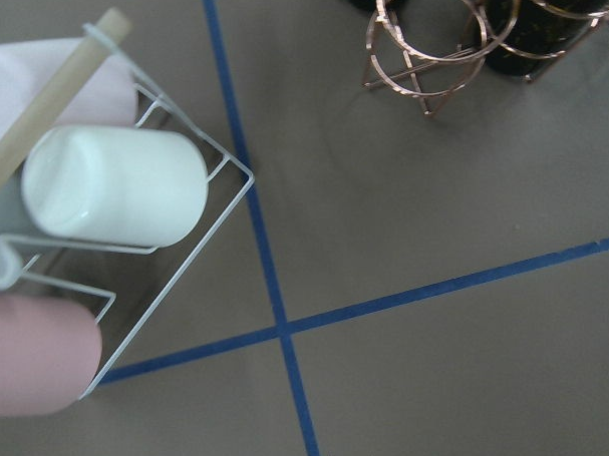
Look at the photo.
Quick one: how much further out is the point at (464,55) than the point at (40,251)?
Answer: It's 4.8 inches farther away.
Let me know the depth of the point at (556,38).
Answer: 12.8 inches, roughly.
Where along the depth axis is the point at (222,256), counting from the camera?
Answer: Somewhere near 15.4 inches.
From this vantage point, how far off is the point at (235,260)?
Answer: The point at (235,260) sits about 15.4 inches away.
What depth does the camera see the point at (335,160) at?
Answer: Roughly 15.5 inches from the viewpoint.
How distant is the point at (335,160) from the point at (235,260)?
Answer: Just about 4.7 inches.
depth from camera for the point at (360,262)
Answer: Its depth is about 15.3 inches.
